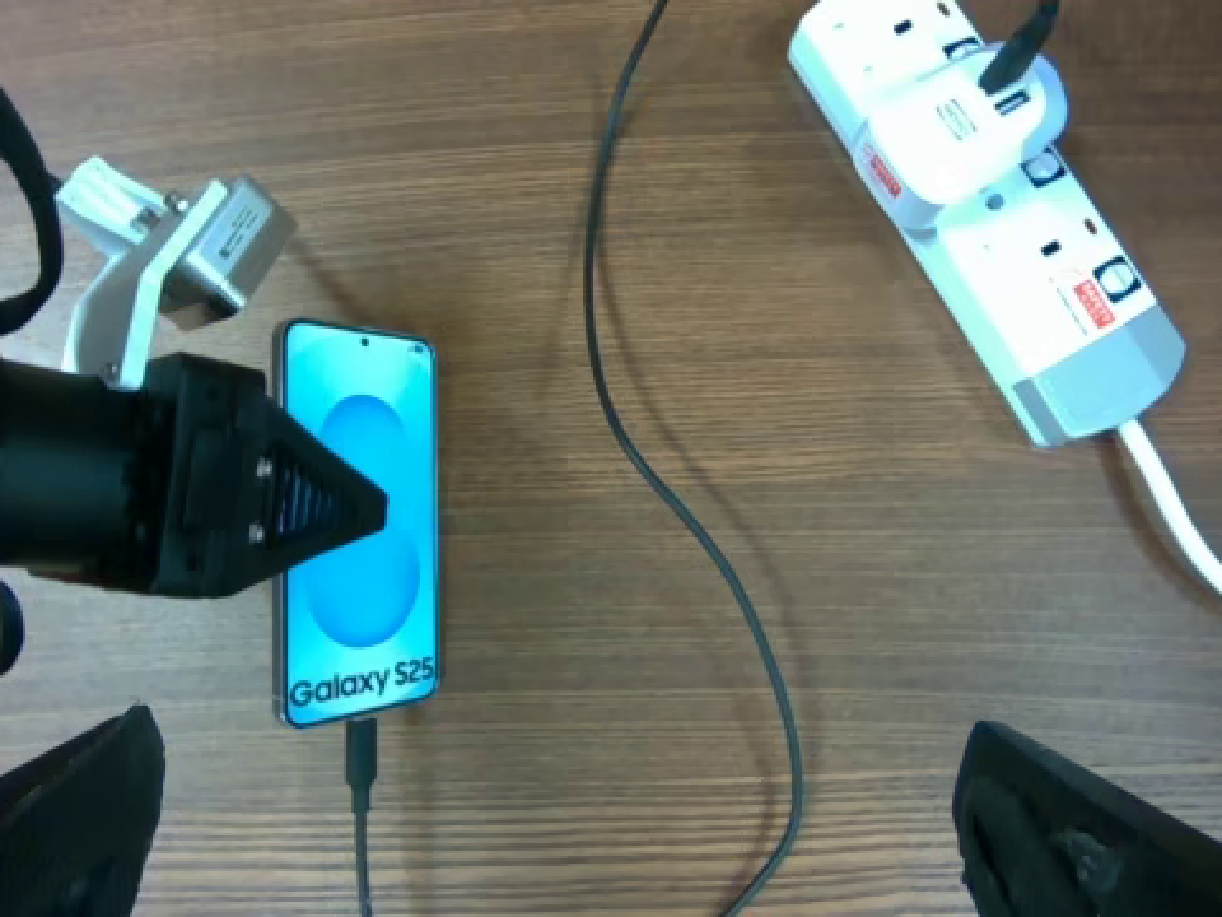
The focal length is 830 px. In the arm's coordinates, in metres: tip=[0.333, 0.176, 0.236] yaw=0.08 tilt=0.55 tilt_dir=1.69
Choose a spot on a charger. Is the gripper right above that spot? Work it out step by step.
Charger: pixel (943, 103)
Going straight down, the gripper lands at: (576, 615)
Offset right in the image ≈ 0.132 m
Offset up in the image ≈ 0.187 m
Image right, in the arm's axes = (cos(yaw), sin(yaw)) = (cos(0.08), sin(0.08)) = (0.997, 0.080)
Image up, in the arm's axes = (-sin(yaw), cos(yaw)) = (-0.080, 0.997)
Move = offset right × image right + offset up × image up = 0.132 × (0.997, 0.080) + 0.187 × (-0.080, 0.997) = (0.117, 0.197) m
New position = tip + move = (0.333, 0.176) + (0.117, 0.197) = (0.450, 0.373) m
Length of the move = √(0.117² + 0.197²) = 0.229 m
Lined up (within 0.02 m)? 0.229 ≥ 0.02, so no
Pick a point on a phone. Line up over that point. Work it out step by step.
Phone: pixel (355, 378)
Going straight down, the gripper lands at: (576, 615)
Offset right in the image ≈ -0.083 m
Offset up in the image ≈ 0.091 m
Image right, in the arm's axes = (cos(yaw), sin(yaw)) = (cos(0.08), sin(0.08)) = (0.997, 0.080)
Image up, in the arm's axes = (-sin(yaw), cos(yaw)) = (-0.080, 0.997)
Move = offset right × image right + offset up × image up = -0.083 × (0.997, 0.080) + 0.091 × (-0.080, 0.997) = (-0.090, 0.084) m
New position = tip + move = (0.333, 0.176) + (-0.090, 0.084) = (0.243, 0.260) m
Length of the move = √((-0.090)² + 0.084²) = 0.123 m
Lined up already (within 0.02 m)? 0.123 ≥ 0.02, so no
